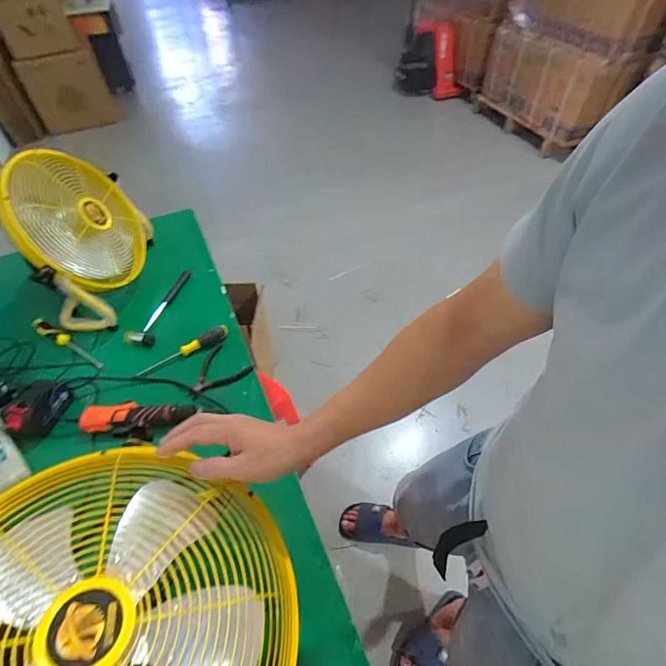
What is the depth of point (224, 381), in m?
0.88
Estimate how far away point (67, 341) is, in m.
0.94
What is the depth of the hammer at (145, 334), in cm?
103.1
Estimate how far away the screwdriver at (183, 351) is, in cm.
92.5
